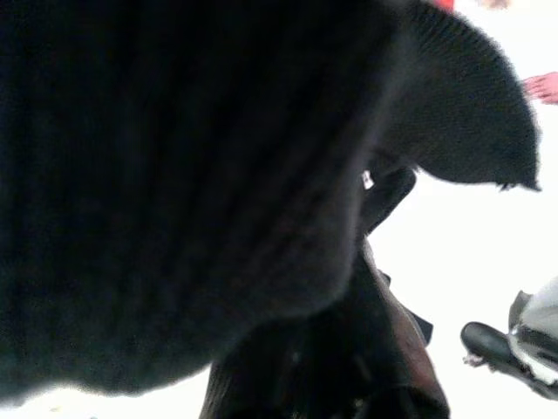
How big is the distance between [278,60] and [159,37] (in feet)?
0.058

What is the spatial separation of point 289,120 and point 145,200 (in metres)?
0.027

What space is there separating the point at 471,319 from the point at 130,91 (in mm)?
799

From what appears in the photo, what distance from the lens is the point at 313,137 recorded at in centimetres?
6.4

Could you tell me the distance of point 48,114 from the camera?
0.047 m

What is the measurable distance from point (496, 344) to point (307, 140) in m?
0.722

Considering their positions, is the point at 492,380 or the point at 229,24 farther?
the point at 492,380

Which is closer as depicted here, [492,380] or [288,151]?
[288,151]

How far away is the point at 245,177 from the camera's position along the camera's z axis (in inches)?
2.49

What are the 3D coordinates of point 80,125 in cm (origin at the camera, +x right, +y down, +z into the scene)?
(-2.9, -1.1, 5.0)

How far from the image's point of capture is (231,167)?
0.201 ft

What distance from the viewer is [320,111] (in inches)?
2.43

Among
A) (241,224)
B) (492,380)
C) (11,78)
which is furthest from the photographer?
(492,380)

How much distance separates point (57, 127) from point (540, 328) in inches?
16.96

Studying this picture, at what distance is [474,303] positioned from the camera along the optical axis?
2.342 feet

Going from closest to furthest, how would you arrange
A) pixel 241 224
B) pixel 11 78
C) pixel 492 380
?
pixel 11 78 → pixel 241 224 → pixel 492 380

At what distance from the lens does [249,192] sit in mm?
65

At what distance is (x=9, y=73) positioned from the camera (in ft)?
0.147

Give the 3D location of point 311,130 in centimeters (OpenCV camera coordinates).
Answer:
(0.5, -1.3, 6.3)

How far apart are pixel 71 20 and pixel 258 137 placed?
3.0cm

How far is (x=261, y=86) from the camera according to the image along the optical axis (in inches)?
2.19

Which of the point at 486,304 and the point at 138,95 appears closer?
the point at 138,95

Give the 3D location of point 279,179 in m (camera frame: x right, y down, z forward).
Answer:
(-0.001, -0.005, 0.066)
